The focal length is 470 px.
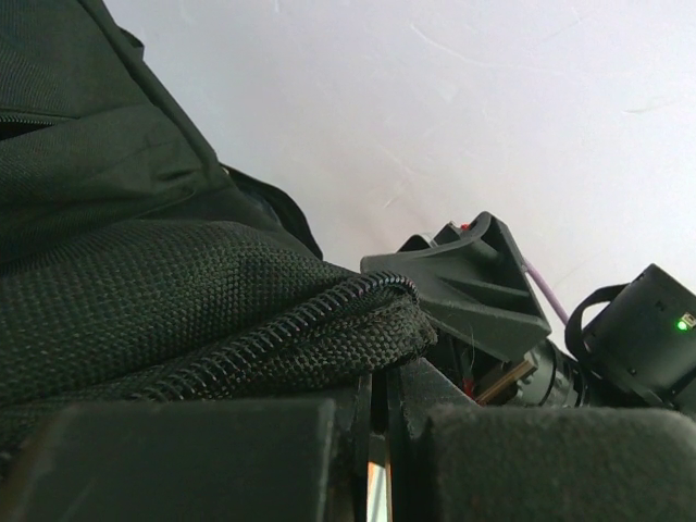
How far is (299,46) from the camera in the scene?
0.402m

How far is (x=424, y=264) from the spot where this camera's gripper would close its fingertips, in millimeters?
46

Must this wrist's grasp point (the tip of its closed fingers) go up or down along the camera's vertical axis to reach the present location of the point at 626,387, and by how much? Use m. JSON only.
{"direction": "down", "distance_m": 0.047}

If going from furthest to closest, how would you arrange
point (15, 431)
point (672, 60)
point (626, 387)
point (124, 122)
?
point (672, 60) > point (124, 122) > point (626, 387) > point (15, 431)

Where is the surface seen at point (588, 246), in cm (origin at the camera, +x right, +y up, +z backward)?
(24.3, 1.5, -45.5)

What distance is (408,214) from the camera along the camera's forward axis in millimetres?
472

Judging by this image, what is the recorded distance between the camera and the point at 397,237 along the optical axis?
49.1 centimetres

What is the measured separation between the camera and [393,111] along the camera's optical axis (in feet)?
1.370

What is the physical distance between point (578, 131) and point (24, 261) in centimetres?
40.2

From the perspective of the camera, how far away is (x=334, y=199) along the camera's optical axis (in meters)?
0.478

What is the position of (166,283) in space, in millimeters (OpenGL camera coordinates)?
(-32, -4, -87)

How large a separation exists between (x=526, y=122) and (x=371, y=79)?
140 millimetres

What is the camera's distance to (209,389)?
3.12 inches

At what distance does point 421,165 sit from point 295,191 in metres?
0.130

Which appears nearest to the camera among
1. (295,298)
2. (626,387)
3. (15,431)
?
(15,431)

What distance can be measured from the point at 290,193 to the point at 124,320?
409mm

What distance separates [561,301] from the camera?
0.498 metres

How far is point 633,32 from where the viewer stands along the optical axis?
34.5 centimetres

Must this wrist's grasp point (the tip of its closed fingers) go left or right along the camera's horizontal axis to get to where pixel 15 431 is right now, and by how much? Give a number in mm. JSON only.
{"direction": "left", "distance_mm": 60}

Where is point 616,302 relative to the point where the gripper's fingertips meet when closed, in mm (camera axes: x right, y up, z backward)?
(140, -3, -103)

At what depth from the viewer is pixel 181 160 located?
0.306 meters

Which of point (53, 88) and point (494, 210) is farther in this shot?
point (494, 210)

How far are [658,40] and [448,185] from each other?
7.95 inches

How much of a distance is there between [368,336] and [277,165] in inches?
15.68

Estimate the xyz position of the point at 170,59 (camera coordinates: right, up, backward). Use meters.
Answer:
(-0.157, 0.179, -0.429)

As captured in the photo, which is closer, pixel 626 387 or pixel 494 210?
pixel 626 387
